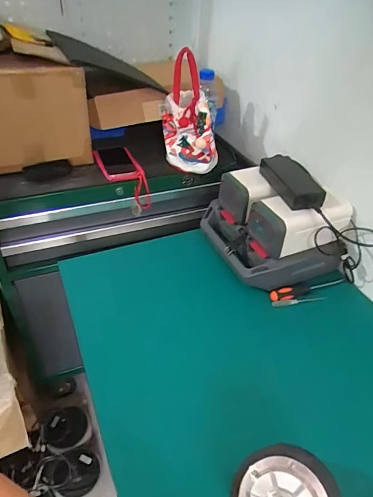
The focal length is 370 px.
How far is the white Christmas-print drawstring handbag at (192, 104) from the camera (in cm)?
91.9
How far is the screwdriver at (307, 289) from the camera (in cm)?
79.2
